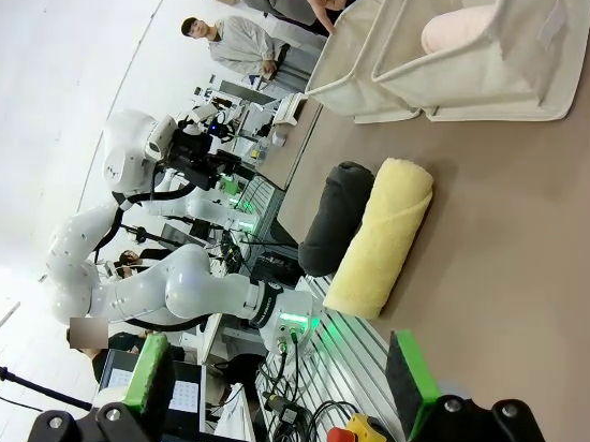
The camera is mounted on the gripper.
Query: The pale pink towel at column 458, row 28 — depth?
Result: 437 mm
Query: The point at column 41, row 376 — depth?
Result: 2435 mm
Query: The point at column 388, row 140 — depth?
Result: 689 mm
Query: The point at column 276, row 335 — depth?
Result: 1005 mm
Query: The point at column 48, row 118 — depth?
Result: 3850 mm
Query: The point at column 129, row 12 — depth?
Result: 3970 mm
